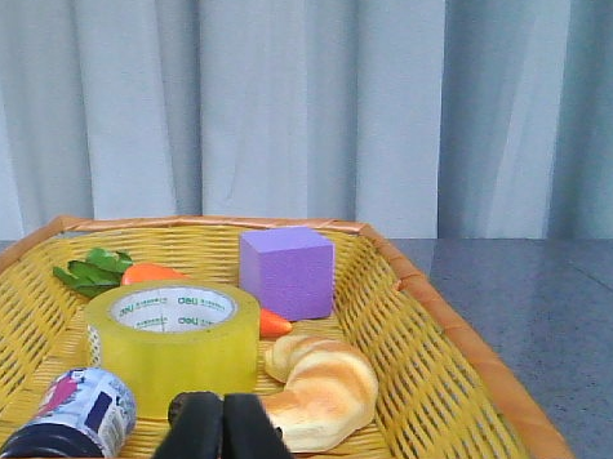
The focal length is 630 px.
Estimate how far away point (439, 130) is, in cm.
70.7
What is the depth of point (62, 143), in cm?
75.5
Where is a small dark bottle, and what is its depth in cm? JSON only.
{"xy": [72, 418], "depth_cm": 26.7}
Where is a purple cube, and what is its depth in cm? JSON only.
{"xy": [288, 270], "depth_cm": 47.8}
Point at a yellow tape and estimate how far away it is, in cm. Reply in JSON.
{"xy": [174, 337], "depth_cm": 35.6}
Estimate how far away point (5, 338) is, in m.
0.396
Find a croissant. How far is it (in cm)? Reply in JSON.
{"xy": [321, 390], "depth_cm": 32.2}
